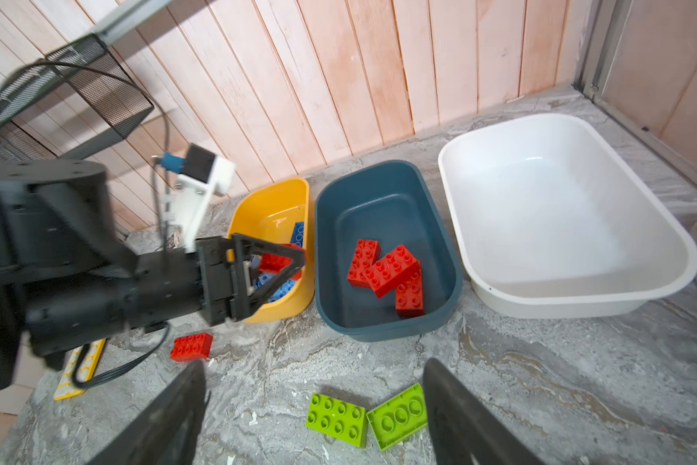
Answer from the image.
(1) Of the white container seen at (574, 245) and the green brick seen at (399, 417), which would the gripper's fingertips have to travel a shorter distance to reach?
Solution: green brick
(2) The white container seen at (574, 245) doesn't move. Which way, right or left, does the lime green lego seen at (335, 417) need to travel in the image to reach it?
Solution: right
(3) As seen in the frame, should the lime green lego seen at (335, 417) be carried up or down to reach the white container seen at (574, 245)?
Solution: up
